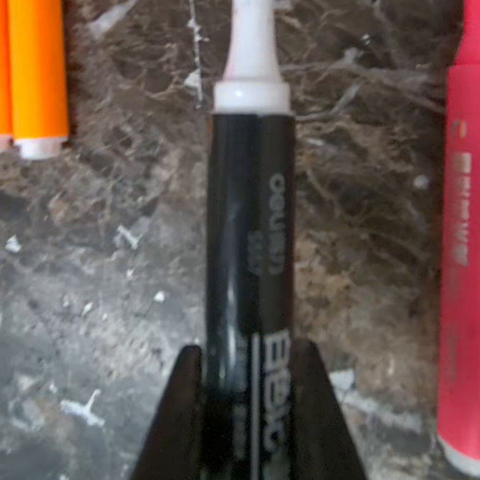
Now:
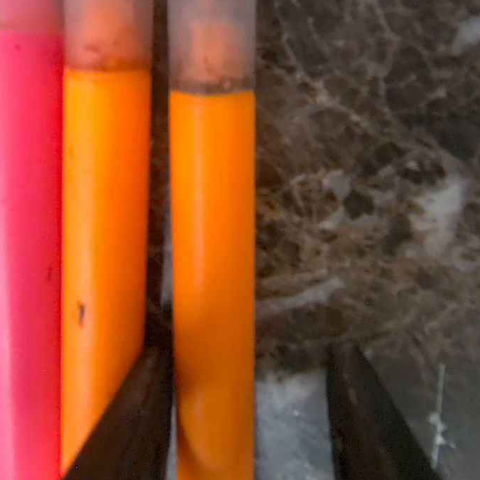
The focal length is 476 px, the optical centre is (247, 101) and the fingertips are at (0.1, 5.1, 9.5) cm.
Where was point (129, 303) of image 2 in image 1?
out of view
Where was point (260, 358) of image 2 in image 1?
[81, 6]
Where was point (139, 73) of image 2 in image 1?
out of view
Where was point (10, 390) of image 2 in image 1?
out of view
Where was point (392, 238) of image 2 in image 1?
out of view
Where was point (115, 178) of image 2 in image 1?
out of view
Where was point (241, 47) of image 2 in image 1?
out of view
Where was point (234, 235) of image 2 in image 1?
out of view
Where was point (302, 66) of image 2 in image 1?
out of view
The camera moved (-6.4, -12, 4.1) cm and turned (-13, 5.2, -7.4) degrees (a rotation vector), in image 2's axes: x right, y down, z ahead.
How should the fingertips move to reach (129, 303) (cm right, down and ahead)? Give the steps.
Same point in image 1: out of view, so can't triangulate
Depth by eye ≈ 8.8 cm
Right of the camera ≈ -2.2 cm
Down from the camera ≈ 3.5 cm
From the fingertips = (right, down, depth) - fingertips = (-2.2, 3.5, 8.8) - (0.1, 5.1, 9.5) = (-2.3, -1.6, -0.7) cm
Would closing now pinch that exact spot? maybe
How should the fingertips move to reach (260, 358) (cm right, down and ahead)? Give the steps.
Same point in image 1: (81, 6)
Lens distortion: small
Without the rotation = (81, 6) rotated by (13, -5.2, 7.4) degrees = (37, -147)
Shift in y = -147 - 358 = -505 px
Pixels from centre = -147 - 101 = -248 px
Depth = (focal length * move down - pixels from centre * move ahead) / shift = (476 * (-12) - (-248) * 4.1) / (-505) = (-5712 - (-1016.8)) / (-505) = -4695.2 / (-505) = 9.3 cm
Right of the camera ≈ 0.3 cm
Down from the camera ≈ 4.7 cm
From the fingertips = (right, down, depth) - fingertips = (0.3, 4.7, 9.3) - (0.1, 5.1, 9.5) = (0.2, -0.4, -0.2) cm
Would closing now pinch that exact spot? yes
